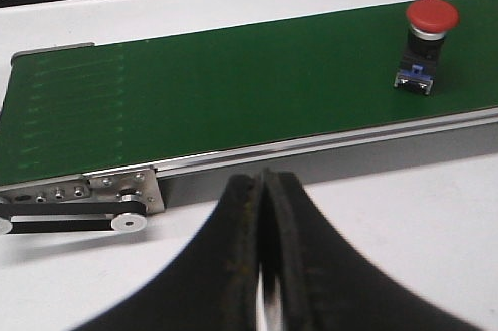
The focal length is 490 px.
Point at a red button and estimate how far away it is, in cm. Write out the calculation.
Position in the image: (434, 15)
Edge pixels: (407, 15), (458, 15)
Span in the image = 458 − 407 = 51 px
True span ≈ 3.8 cm
Distance from the camera = focal length × true span / span in the image = 490 × 3.8 / 51 = 36.5 cm
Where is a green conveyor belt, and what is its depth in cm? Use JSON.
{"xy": [133, 102], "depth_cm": 42.8}
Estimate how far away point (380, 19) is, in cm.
48.8
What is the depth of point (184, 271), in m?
0.076
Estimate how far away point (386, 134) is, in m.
0.407
